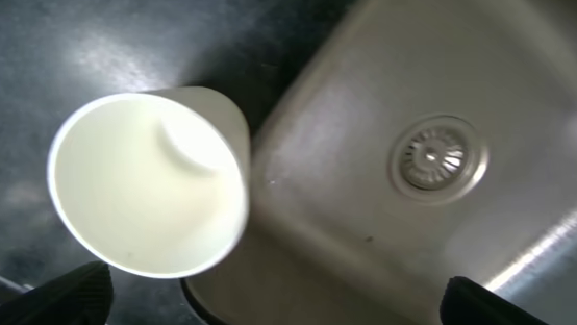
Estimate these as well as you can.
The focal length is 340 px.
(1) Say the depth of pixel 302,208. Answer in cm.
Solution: roughly 22.2 cm
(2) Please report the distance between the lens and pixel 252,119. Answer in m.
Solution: roughly 0.201 m
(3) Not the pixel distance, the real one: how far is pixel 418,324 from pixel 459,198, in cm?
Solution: roughly 10.8 cm
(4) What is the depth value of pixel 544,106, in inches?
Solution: roughly 7.9 in
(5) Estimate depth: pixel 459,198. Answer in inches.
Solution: roughly 8.7 in
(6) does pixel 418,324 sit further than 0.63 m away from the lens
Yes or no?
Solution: no
